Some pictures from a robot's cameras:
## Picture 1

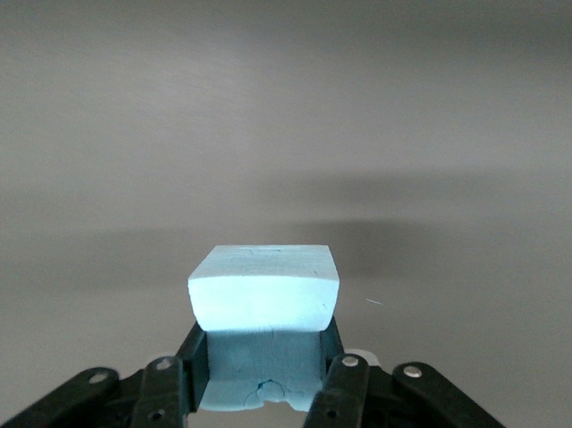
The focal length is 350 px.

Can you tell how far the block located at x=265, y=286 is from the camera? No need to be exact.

Approximately 14 centimetres.

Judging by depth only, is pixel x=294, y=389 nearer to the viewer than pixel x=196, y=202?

Yes.

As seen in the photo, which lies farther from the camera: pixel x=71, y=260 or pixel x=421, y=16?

Pixel x=71, y=260.

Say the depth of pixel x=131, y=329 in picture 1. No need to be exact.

Approximately 41 centimetres.

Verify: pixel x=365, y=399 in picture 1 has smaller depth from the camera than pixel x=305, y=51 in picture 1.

Yes.

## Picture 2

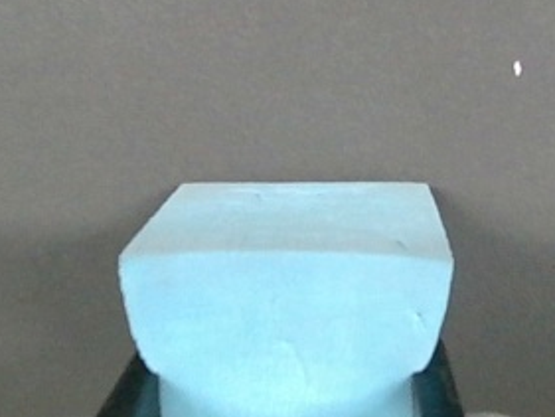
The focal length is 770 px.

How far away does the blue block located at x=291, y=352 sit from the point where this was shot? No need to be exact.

Approximately 14 centimetres.

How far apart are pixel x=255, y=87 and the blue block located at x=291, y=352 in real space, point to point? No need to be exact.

Approximately 8 centimetres.

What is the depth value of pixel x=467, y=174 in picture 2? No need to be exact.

Approximately 19 centimetres.

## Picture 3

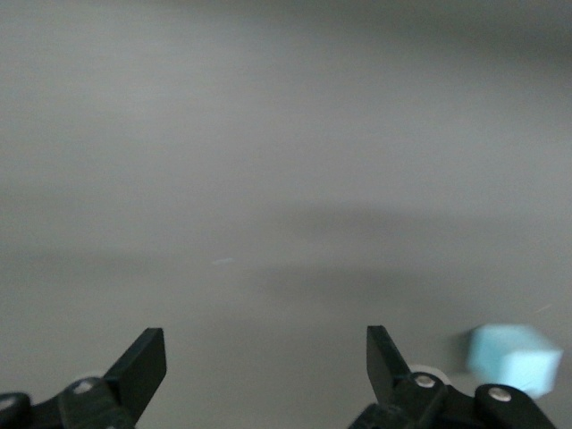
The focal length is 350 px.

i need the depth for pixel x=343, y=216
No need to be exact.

Approximately 41 centimetres.

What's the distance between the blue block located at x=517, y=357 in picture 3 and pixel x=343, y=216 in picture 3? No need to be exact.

Approximately 26 centimetres.

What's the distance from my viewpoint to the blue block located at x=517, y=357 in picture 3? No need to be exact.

Approximately 40 centimetres.

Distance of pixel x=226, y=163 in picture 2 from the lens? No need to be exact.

Approximately 20 centimetres.

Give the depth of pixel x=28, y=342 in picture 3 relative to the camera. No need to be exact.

Approximately 42 centimetres.

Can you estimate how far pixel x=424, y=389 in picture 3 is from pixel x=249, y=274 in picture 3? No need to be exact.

Approximately 33 centimetres.

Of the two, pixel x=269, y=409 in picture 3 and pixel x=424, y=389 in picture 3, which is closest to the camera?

Pixel x=424, y=389 in picture 3.

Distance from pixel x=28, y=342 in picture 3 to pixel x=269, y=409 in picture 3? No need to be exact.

Approximately 31 centimetres.

